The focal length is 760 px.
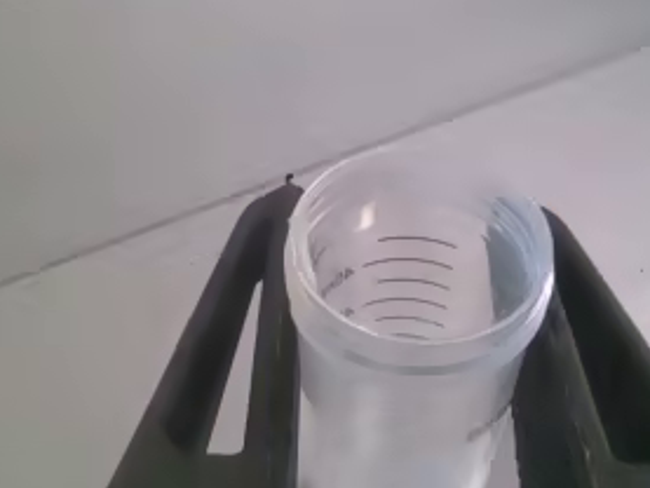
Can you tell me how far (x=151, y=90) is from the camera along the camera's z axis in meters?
1.07

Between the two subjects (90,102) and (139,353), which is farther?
(90,102)

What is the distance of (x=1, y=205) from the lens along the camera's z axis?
1.07m

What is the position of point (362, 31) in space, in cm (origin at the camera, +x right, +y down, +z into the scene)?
(5.4, -29.8, 107.4)

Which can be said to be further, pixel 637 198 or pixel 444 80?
pixel 444 80

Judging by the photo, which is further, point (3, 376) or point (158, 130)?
point (158, 130)

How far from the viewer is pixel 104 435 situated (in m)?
0.87

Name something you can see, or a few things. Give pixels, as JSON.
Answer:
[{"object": "clear graduated test tube", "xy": [411, 374]}]

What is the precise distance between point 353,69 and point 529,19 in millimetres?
261

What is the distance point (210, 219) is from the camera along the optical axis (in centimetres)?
107.1

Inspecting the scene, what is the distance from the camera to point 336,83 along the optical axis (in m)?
1.07

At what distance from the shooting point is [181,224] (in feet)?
3.53

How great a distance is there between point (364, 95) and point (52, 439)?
605mm

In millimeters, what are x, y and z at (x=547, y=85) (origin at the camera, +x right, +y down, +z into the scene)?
(323, -229, 1098)

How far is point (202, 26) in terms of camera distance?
3.490 feet

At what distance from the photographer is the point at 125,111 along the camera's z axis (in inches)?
41.98

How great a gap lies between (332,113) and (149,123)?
0.839 ft

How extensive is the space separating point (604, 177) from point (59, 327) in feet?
2.39
